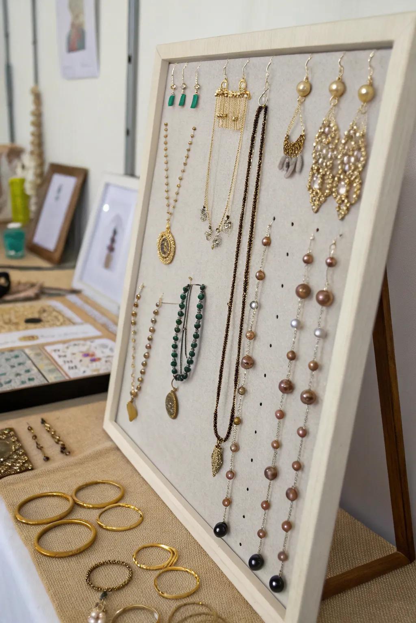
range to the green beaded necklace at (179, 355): 84.6 cm
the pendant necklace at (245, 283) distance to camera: 75.6 cm
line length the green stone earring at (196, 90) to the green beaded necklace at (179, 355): 27.2 cm
